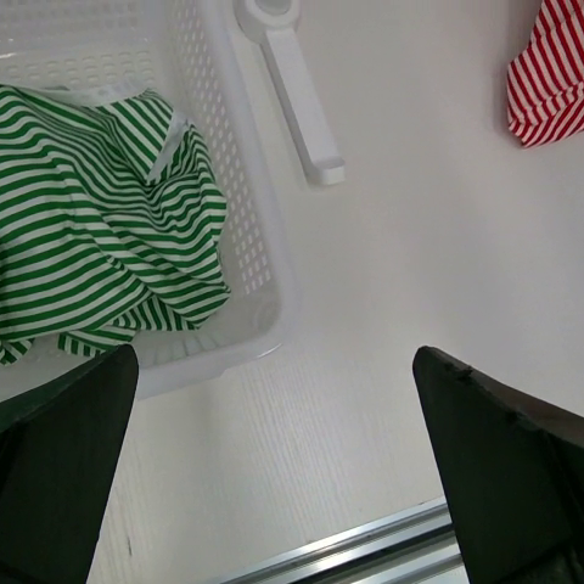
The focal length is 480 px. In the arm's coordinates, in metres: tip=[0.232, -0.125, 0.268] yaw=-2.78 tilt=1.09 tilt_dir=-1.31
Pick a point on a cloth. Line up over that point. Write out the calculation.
Cloth: pixel (68, 209)
Where the gripper would land: (220, 383)
Offset right in the picture ≈ -0.109 m
Offset up in the picture ≈ 0.104 m
Picture right, in the arm's axes = (cos(yaw), sin(yaw)) = (cos(-2.78), sin(-2.78)) = (-0.935, -0.354)
Picture up, in the arm's axes = (-sin(yaw), cos(yaw)) = (0.354, -0.935)
Move = offset right × picture right + offset up × picture up = -0.109 × (-0.935, -0.354) + 0.104 × (0.354, -0.935) = (0.139, -0.059) m
New position = tip + move = (0.232, -0.125) + (0.139, -0.059) = (0.371, -0.184) m
Length of the move = √(0.139² + (-0.059)²) = 0.151 m
Lined up to begin with (within 0.02 m)? 0.151 ≥ 0.02, so no
